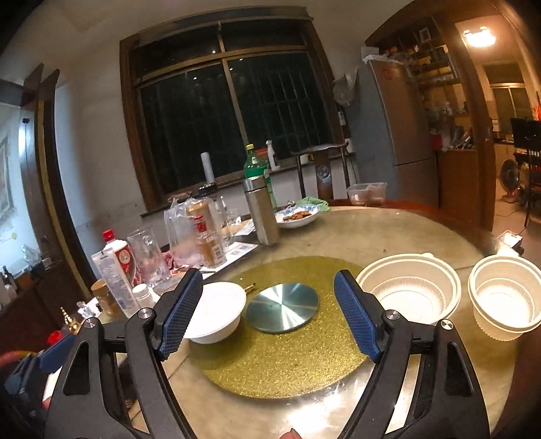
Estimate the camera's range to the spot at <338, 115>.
63.8 inches from the camera.
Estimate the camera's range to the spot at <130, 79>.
45.8 inches from the camera.
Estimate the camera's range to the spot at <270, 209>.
22.0 inches from the camera.
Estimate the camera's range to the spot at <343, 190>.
59.3 inches from the camera.
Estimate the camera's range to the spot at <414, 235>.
16.9 inches from the camera.
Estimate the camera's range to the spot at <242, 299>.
11.2 inches from the camera.
